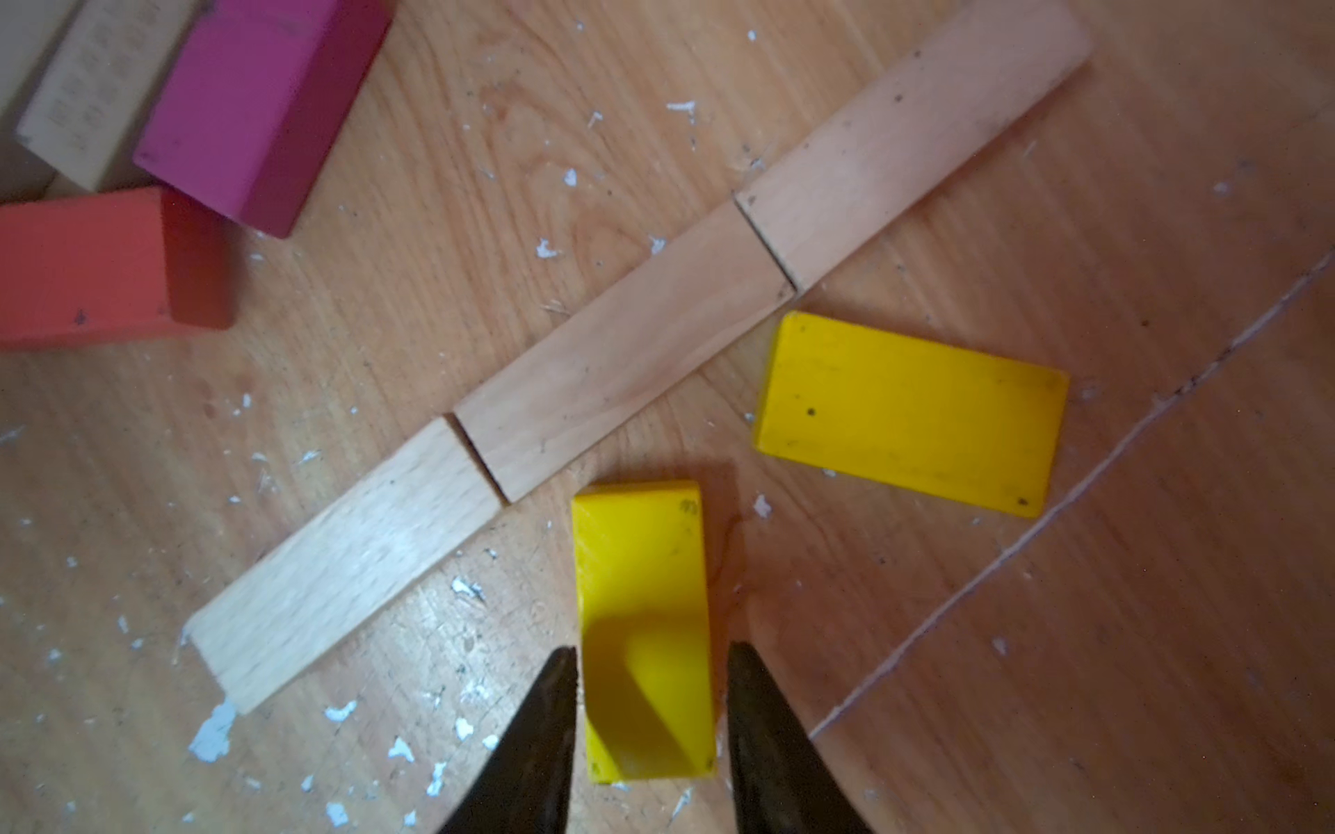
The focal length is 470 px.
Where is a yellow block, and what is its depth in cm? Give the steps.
Position in the image: (883, 406)
Edges: (768, 378), (1055, 447)
Span in the image = √((1055 − 768)² + (447 − 378)²) = 295 px
True span ≈ 5.9 cm
Distance from the camera = focal length × true span / span in the image = 470 × 5.9 / 295 = 9.4 cm
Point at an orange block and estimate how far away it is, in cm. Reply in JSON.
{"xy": [113, 265], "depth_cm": 10.8}
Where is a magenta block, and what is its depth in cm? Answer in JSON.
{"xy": [271, 67], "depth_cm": 10.9}
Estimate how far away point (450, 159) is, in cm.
12.0
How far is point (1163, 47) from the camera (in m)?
0.110
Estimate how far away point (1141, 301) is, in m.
0.109
